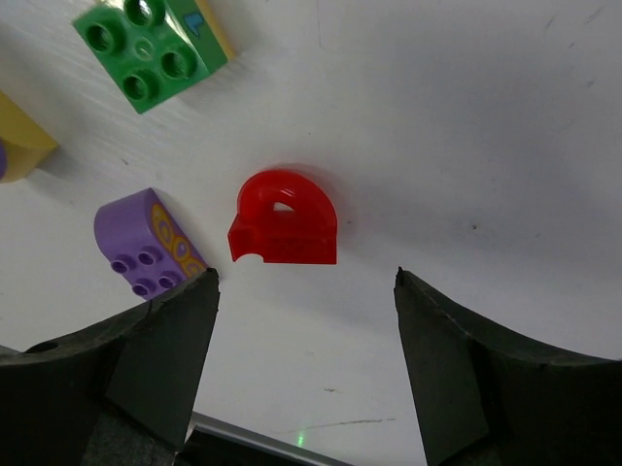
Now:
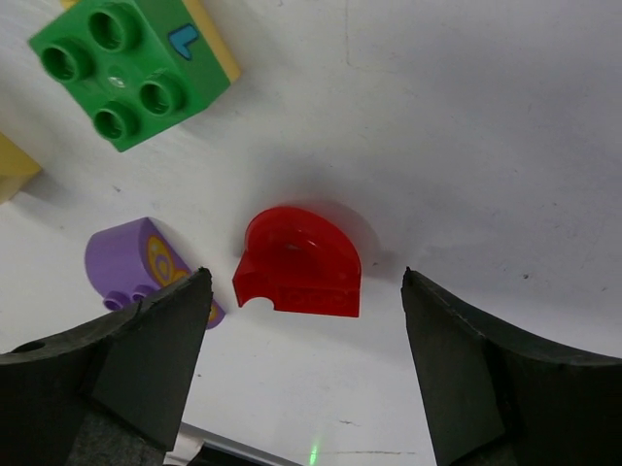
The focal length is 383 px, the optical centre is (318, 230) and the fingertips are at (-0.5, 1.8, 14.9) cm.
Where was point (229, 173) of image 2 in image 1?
[224, 142]
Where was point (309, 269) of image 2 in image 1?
[294, 221]
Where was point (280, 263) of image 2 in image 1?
[269, 218]
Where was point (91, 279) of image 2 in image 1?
[100, 245]
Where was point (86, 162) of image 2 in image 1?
[98, 139]
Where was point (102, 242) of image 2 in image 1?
[110, 212]
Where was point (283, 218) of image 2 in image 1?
[270, 179]
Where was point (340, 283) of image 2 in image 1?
[320, 233]
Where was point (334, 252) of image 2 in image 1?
[314, 205]
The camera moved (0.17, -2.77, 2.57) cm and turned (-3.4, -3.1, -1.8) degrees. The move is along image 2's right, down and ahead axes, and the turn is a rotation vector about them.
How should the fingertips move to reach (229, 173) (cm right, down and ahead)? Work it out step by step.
In image 1: (224, 142)
Lens distortion: small
Corrected for the turn = (224, 142) rotated by (3.4, 3.1, 1.8) degrees = (248, 116)
Parallax in y = 116 - 173 = -57 px
Pixels from centre = 116 - 230 = -114 px
Depth = (focal length * move down - pixels from centre * move ahead) / parallax = (383 * (-2.77) - (-114) * 2.57) / (-57) = (-1060.91 - (-292.98)) / (-57) = -767.93 / (-57) = 13.5 cm
Right of the camera = (x - centre x) * depth / focal length = (229 - 318) * 13.5 / 383 = -3.1 cm
Down from the camera = (y - centre y) * depth / focal length = (173 - 230) * 13.5 / 383 = -2.0 cm
Offset = (right, down, depth) - fingertips = (-3.1, -2.0, 13.5) - (-0.5, 1.8, 14.9) = (-2.6, -3.8, -1.4) cm
If I closed now, would that point be between the fingertips? no
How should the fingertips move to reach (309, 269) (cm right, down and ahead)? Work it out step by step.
In image 1: (294, 221)
Lens distortion: small
Corrected for the turn = (294, 221) rotated by (3.4, 3.1, 1.8) degrees = (315, 198)
Parallax in y = 198 - 269 = -71 px
Pixels from centre = 198 - 230 = -32 px
Depth = (focal length * move down - pixels from centre * move ahead) / parallax = (383 * (-2.77) - (-32) * 2.57) / (-71) = (-1060.91 - (-82.24)) / (-71) = -978.67 / (-71) = 13.8 cm
Right of the camera = (x - centre x) * depth / focal length = (309 - 318) * 13.8 / 383 = -0.3 cm
Down from the camera = (y - centre y) * depth / focal length = (269 - 230) * 13.8 / 383 = 1.4 cm
Offset = (right, down, depth) - fingertips = (-0.3, 1.4, 13.8) - (-0.5, 1.8, 14.9) = (0.2, -0.4, -1.1) cm
If I closed now, would that point be between the fingertips? maybe
